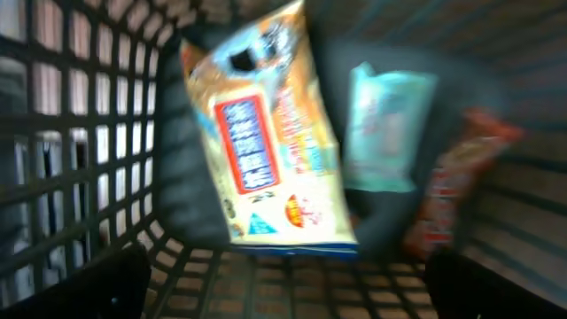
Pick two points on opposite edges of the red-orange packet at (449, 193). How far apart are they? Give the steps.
Actual size ≈ 16.9 cm
Edge pixels: (413, 253), (496, 120)
Size in the image = √((496 - 413)² + (253 - 120)²) = 157 px
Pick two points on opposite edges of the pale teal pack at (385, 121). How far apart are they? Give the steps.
Actual size ≈ 12.1 cm
Edge pixels: (373, 191), (394, 72)
Size in the image = √((394 - 373)² + (191 - 72)²) = 121 px
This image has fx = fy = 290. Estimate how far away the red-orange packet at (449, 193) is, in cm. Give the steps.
Depth = focal length × actual size / size in the image = 290 × 16.9 / 157 = 31.2 cm
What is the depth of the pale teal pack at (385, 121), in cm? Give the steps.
Depth = focal length × actual size / size in the image = 290 × 12.1 / 121 = 29.0 cm
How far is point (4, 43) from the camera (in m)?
0.131
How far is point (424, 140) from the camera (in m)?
0.313
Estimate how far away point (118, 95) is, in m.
0.215
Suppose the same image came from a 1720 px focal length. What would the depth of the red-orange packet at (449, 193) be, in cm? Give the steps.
Depth = focal length × actual size / size in the image = 1720 × 16.9 / 157 = 185.1 cm
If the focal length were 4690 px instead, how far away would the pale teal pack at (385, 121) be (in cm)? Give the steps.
Depth = focal length × actual size / size in the image = 4690 × 12.1 / 121 = 469.0 cm
